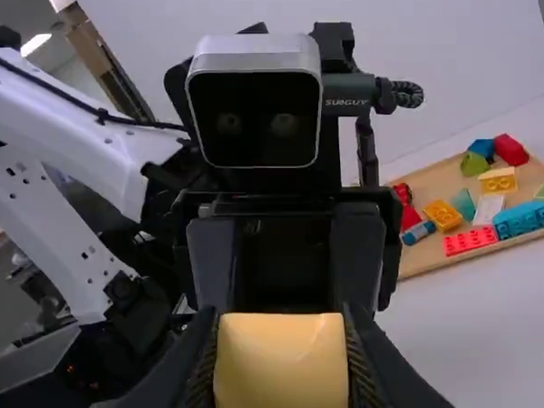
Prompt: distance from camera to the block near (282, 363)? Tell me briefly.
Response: The camera sees the block near (282, 363) at a depth of 84 mm.

